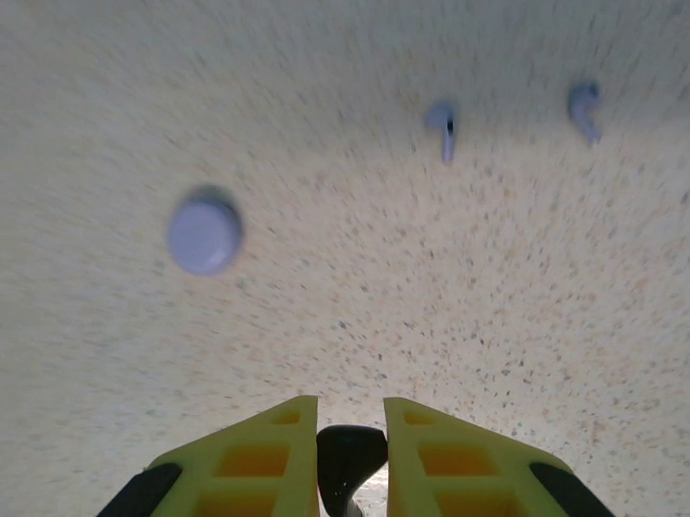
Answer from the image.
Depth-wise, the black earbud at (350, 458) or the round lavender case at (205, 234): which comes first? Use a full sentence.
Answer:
In the comparison between the black earbud at (350, 458) and the round lavender case at (205, 234), the closer to the camera is the black earbud.
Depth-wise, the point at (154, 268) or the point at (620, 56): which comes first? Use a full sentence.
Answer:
In the comparison between the point at (154, 268) and the point at (620, 56), the closer to the camera is the point at (620, 56).
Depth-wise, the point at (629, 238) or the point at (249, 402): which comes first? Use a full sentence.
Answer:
In the comparison between the point at (629, 238) and the point at (249, 402), the closer to the camera is the point at (629, 238).
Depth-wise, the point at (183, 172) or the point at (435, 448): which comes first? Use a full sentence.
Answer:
In the comparison between the point at (183, 172) and the point at (435, 448), the closer to the camera is the point at (435, 448).
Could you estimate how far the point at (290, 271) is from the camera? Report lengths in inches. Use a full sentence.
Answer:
From the viewpoint of this photo, the point at (290, 271) is 10.6 inches away.
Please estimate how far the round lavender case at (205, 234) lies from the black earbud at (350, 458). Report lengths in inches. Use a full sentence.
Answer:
The round lavender case at (205, 234) and the black earbud at (350, 458) are 7.9 inches apart.
